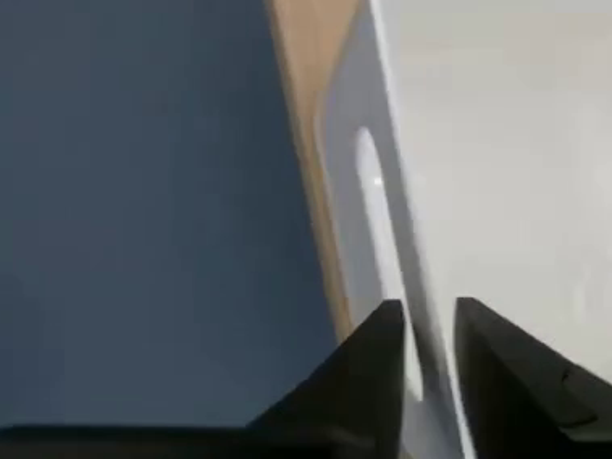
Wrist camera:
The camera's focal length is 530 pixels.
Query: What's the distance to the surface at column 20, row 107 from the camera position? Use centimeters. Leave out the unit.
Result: 29.1
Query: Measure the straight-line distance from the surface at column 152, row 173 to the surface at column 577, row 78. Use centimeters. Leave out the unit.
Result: 22.2
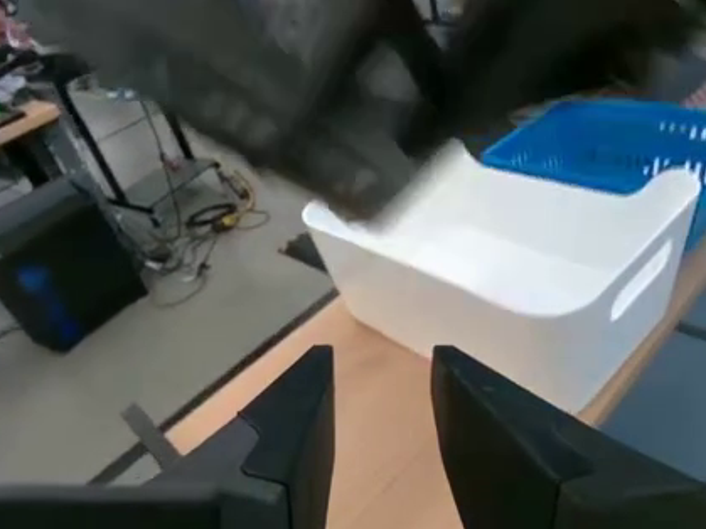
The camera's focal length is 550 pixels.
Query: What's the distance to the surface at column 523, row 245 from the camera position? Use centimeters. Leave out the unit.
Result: 39.4
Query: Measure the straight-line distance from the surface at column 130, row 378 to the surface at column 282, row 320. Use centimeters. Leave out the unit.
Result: 60.5
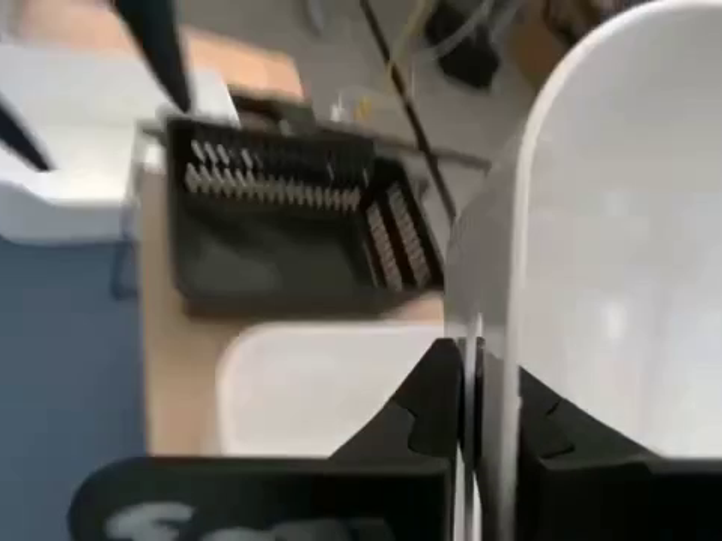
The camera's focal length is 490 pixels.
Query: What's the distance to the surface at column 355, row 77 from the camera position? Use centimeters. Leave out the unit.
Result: 240.2
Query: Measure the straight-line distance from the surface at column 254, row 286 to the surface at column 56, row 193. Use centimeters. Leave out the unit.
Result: 17.6
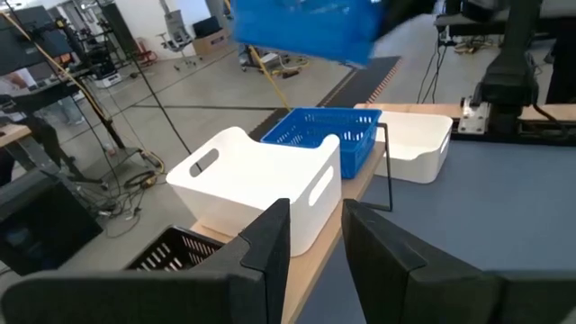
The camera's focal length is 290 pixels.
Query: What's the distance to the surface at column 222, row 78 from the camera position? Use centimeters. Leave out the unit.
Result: 453.9
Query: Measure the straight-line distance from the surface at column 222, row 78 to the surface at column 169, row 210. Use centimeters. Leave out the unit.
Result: 289.4
